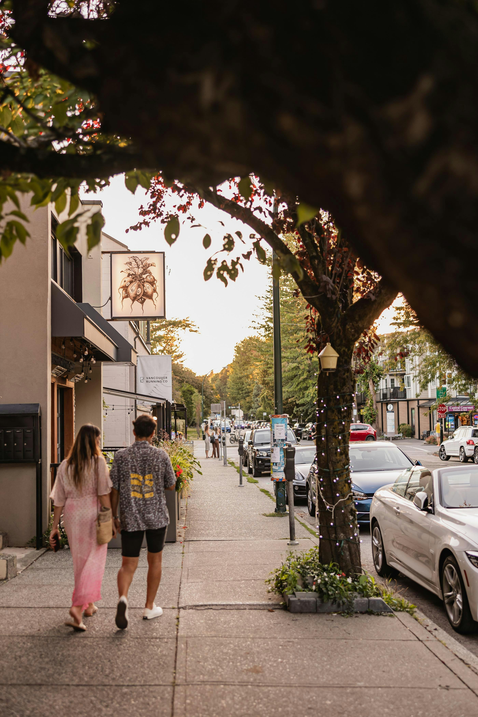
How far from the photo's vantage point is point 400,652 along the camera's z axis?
5.12 metres

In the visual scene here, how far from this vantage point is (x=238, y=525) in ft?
38.0

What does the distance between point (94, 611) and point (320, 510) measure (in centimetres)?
232

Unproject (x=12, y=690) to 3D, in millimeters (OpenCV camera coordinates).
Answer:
(-1415, 2073, 4215)

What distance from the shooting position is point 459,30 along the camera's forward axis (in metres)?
1.74

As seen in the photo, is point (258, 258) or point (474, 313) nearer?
point (474, 313)

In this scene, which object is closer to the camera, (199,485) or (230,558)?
(230,558)

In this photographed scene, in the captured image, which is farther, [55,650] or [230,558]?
[230,558]

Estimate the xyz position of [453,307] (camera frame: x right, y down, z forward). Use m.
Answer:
(0.63, -0.15, 2.00)

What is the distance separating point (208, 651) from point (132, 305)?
1030 centimetres

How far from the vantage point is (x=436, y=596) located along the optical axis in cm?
753

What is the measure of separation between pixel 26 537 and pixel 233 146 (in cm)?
826

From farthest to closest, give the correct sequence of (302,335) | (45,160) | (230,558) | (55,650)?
(302,335) → (230,558) → (55,650) → (45,160)

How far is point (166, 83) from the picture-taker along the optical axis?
6.72ft

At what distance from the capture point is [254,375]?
5950 centimetres

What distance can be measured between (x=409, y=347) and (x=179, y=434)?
40.5 feet

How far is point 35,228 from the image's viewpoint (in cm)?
955

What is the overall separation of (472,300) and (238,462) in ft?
102

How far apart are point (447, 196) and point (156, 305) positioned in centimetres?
1321

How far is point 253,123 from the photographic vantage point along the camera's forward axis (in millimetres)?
1904

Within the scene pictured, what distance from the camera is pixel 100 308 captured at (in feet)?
48.4

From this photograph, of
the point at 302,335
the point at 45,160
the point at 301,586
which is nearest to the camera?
the point at 45,160

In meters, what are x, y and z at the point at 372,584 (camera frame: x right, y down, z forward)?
(1.28, 2.17, 6.48)
